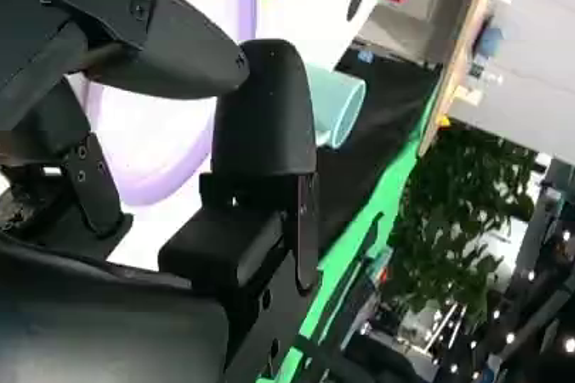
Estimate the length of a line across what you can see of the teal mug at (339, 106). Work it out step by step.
Actual size ≈ 8.3 cm
Edges: (335, 70), (344, 142)
Size in the image = √((344 − 335)² + (142 − 70)²) = 73 px
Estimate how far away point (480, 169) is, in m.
3.603
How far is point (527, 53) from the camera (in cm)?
223.7
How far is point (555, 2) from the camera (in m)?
2.073
